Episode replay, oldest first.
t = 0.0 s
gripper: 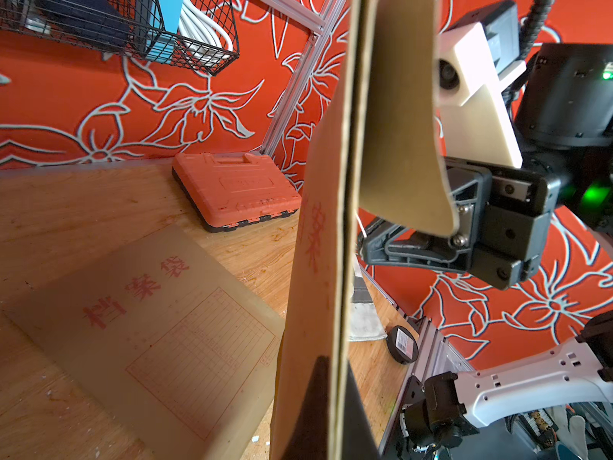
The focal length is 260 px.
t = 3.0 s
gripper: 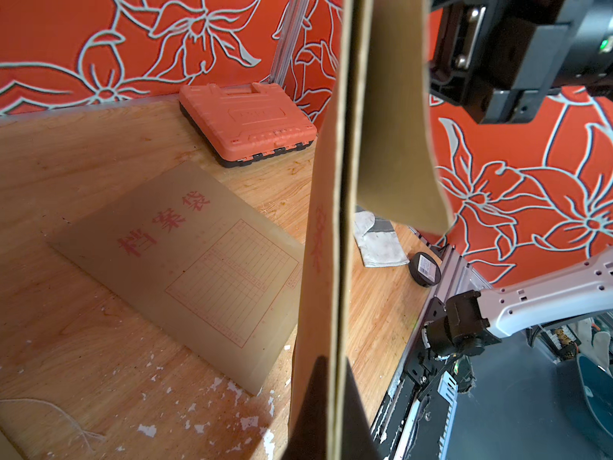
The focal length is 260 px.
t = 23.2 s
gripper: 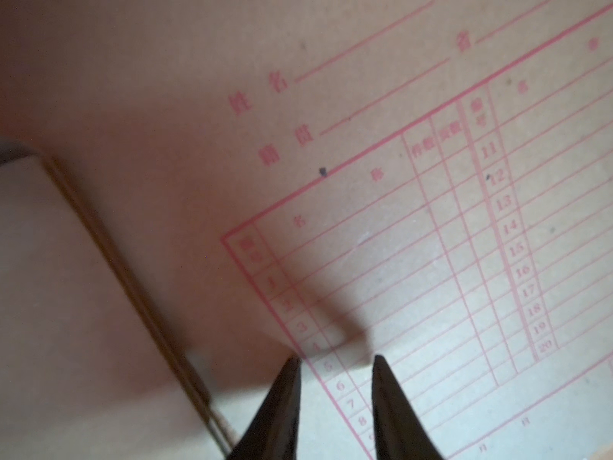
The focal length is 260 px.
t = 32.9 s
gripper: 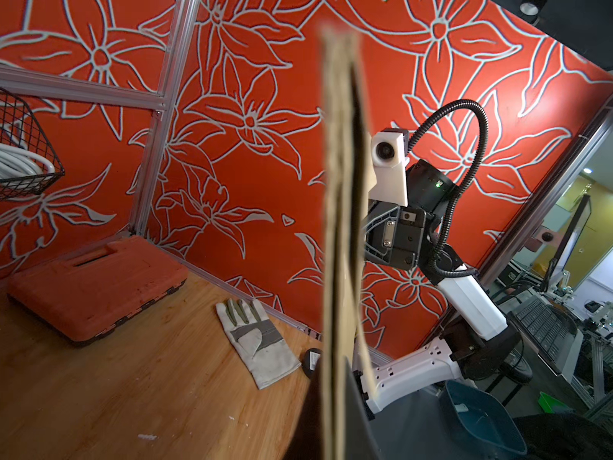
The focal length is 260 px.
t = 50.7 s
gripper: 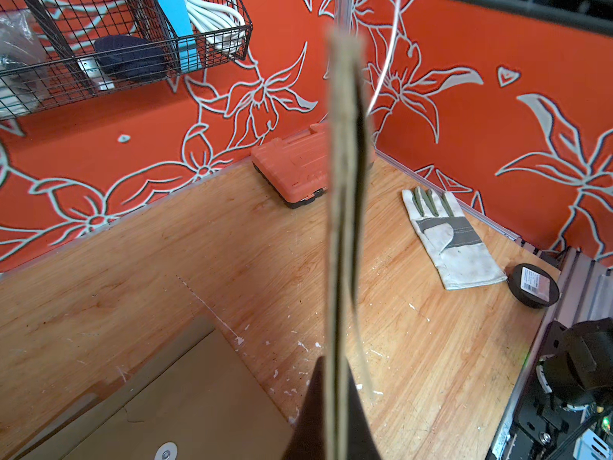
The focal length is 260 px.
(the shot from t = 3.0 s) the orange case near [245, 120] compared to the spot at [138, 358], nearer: the spot at [138, 358]
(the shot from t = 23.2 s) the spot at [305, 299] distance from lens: 3.5 inches
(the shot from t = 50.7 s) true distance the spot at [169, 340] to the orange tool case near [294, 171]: 14.9 inches
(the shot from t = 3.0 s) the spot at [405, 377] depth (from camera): 18.0 inches
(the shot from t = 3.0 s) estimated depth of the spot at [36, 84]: 18.2 inches
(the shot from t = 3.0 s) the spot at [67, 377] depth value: 12.4 inches
